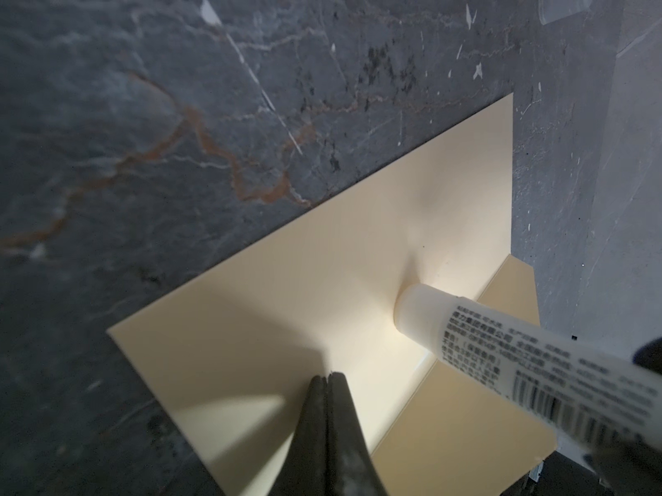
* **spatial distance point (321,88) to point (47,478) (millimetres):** 103
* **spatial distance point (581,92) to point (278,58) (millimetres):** 393
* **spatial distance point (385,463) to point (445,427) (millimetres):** 33
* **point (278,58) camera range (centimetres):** 7.0
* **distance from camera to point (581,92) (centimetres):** 30.5
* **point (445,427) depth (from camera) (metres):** 0.135
